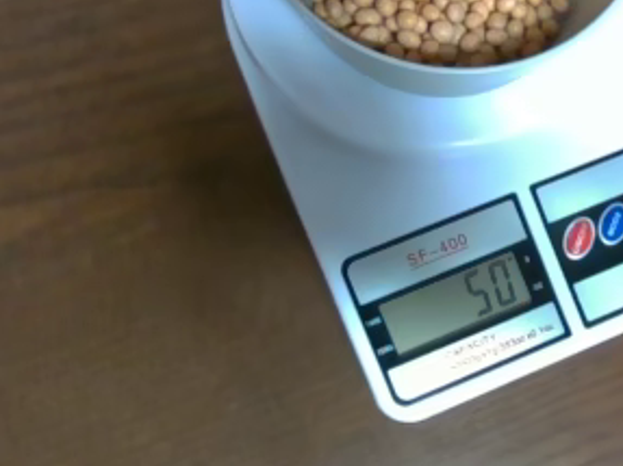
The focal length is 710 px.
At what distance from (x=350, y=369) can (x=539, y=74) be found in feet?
0.408

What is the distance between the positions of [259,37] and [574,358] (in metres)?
0.160

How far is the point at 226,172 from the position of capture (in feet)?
0.921

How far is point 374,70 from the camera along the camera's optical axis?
0.215 meters

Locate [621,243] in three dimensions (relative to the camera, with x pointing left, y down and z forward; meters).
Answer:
(-0.112, 0.003, 0.242)

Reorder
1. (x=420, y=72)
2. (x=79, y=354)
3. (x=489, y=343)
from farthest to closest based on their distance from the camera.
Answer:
(x=79, y=354) > (x=489, y=343) > (x=420, y=72)

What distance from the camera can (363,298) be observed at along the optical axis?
0.802 ft

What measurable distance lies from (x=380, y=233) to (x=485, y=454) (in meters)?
0.090

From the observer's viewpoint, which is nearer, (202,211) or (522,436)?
(522,436)

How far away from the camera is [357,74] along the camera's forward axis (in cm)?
23.6

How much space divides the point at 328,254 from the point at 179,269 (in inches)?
2.39

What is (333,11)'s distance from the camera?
0.236 meters

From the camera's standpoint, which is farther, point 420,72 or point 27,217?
point 27,217

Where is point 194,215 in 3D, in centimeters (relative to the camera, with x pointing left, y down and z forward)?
(4.2, -0.6, 27.8)

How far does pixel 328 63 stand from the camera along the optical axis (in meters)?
0.238

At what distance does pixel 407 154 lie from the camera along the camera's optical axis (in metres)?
0.248

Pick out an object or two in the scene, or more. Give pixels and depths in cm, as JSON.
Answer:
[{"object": "flat white scale", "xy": [393, 141], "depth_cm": 24.1}]

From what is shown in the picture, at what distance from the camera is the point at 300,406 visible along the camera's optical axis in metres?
0.258
